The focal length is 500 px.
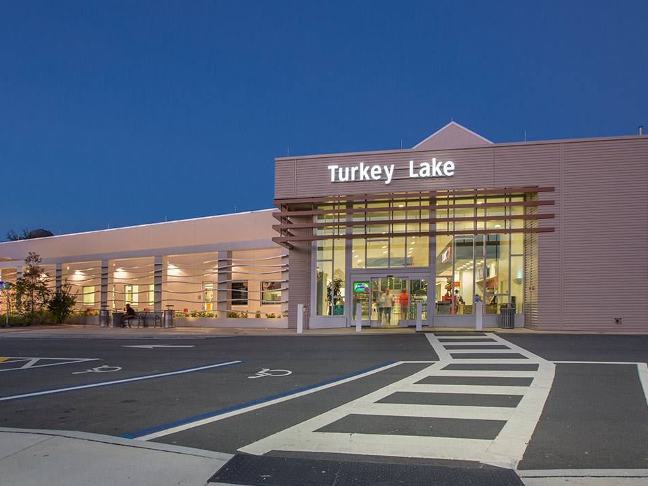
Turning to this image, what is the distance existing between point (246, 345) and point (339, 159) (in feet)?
34.1

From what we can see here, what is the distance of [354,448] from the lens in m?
5.31

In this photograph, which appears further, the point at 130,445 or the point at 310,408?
the point at 310,408

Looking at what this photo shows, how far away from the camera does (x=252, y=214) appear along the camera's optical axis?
27.3 meters

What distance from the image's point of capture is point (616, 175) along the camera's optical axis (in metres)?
21.0

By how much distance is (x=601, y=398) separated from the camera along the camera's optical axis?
7700mm

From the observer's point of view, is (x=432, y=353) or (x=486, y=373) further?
(x=432, y=353)

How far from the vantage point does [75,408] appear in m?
7.34

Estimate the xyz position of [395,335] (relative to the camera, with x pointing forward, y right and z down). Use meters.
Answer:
(19.15, 2.73, 3.52)

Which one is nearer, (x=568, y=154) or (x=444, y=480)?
(x=444, y=480)

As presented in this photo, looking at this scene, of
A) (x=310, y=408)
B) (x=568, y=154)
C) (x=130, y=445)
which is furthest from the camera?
(x=568, y=154)

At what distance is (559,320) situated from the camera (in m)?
20.9

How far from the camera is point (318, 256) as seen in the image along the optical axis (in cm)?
2394

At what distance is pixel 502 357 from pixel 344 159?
13.3 meters

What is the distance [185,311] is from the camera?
94.4 ft

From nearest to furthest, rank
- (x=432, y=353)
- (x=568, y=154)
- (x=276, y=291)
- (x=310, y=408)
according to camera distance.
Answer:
1. (x=310, y=408)
2. (x=432, y=353)
3. (x=568, y=154)
4. (x=276, y=291)

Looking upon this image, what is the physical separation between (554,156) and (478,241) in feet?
15.7

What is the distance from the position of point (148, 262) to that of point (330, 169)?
1430cm

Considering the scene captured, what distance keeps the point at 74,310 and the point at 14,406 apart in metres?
28.1

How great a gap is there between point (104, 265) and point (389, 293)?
19434mm

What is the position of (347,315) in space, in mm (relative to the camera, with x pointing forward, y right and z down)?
(23720, 1112, 3426)

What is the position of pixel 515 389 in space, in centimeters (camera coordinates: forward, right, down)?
(833, 316, 242)

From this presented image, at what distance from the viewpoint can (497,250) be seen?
901 inches
